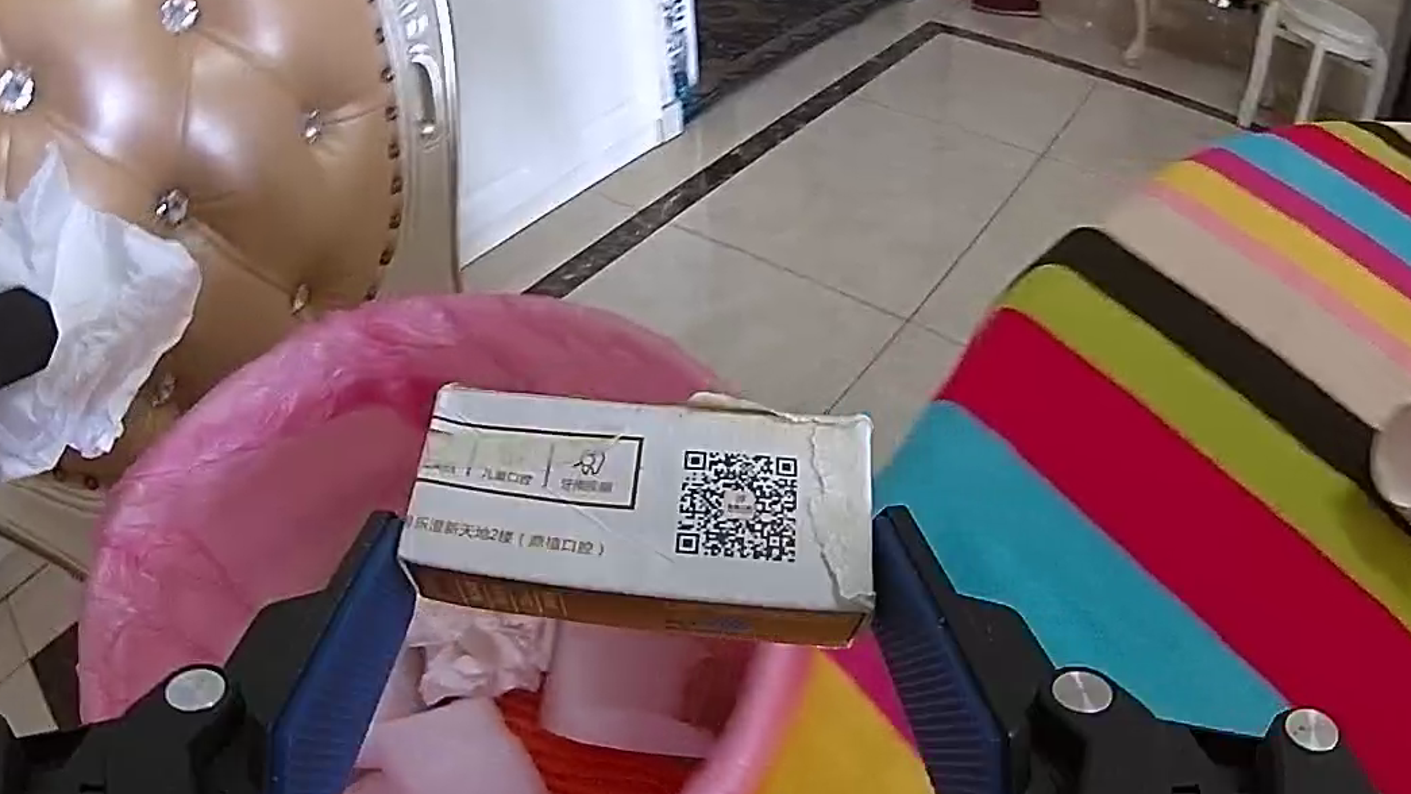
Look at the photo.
**Reading the photo right to left like a line of Arabic text, do you come to the white tissue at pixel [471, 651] after or before the photo's centre?**
after

**Where would the white tissue land, bottom or top, once the image is given a quarter-turn counterclockwise?**
bottom

